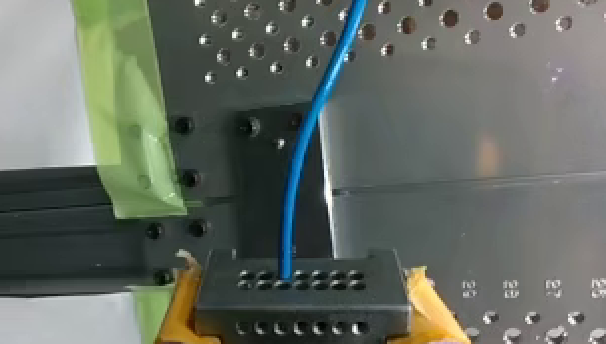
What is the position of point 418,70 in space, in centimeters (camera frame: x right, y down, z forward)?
(5.7, -5.0, 30.1)

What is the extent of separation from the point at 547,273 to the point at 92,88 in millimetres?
272

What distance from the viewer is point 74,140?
0.363 metres

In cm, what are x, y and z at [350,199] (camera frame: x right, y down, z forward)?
(2.6, 1.5, 32.2)

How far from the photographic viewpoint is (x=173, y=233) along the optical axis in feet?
1.174

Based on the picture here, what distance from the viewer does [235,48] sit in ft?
1.079

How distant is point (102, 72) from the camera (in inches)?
13.96

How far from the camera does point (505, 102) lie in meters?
0.291

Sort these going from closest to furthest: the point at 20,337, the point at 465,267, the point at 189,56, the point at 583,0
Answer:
the point at 583,0, the point at 465,267, the point at 189,56, the point at 20,337

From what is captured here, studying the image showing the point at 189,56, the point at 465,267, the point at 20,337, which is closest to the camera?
the point at 465,267

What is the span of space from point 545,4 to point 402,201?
11.3 centimetres

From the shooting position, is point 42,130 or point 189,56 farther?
point 42,130

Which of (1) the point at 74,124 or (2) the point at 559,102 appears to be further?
(1) the point at 74,124

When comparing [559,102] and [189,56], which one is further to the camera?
[189,56]

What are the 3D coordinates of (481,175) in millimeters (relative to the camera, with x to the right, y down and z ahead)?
(89, 2, 299)

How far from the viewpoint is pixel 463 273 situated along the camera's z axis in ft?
1.012

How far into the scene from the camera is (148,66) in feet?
1.136

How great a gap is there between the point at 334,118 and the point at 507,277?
120 millimetres

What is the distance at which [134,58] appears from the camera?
34.8 centimetres

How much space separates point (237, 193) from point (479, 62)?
14.6 cm

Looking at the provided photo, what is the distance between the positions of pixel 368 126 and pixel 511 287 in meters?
0.109

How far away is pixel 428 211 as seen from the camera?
31.0 cm

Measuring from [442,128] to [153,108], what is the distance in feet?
0.535
